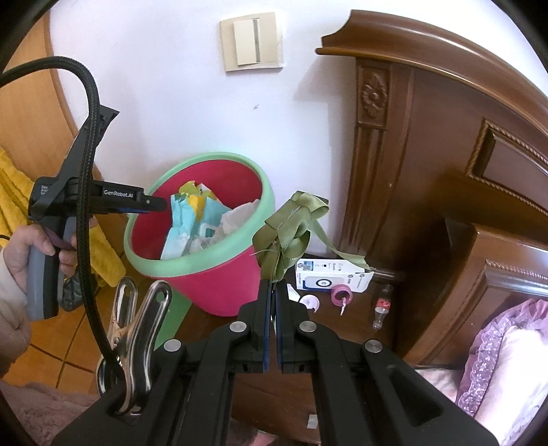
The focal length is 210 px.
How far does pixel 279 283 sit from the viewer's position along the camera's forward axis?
0.11 metres

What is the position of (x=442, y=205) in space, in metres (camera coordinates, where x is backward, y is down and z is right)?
(-0.238, -0.036, 0.247)

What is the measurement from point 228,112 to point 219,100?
0.085ft

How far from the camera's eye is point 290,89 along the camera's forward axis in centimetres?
23.5

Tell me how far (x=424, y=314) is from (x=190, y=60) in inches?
21.25

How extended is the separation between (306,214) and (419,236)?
292 mm

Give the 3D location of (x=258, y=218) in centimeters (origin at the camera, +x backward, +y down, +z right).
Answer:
(-24.8, -1.4, -1.9)

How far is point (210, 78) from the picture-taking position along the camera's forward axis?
245 mm

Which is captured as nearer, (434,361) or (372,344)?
(372,344)

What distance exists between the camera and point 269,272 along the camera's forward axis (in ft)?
0.37

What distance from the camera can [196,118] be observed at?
305mm

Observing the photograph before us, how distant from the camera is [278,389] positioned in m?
0.31

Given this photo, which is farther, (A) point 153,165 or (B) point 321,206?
(A) point 153,165

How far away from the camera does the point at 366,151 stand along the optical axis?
8.73 inches

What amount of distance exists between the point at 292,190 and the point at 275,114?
0.451ft

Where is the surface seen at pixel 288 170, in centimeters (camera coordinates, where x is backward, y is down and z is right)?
(-33.7, -9.8, 2.2)

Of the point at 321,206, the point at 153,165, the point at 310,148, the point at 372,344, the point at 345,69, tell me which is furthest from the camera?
the point at 153,165

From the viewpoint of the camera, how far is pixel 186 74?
24.3 centimetres

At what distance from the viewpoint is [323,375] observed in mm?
53

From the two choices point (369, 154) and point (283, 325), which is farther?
point (369, 154)

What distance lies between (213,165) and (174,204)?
0.369 ft

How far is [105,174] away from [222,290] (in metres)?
0.58

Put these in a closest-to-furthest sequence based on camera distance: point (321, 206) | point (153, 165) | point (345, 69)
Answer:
point (321, 206)
point (345, 69)
point (153, 165)
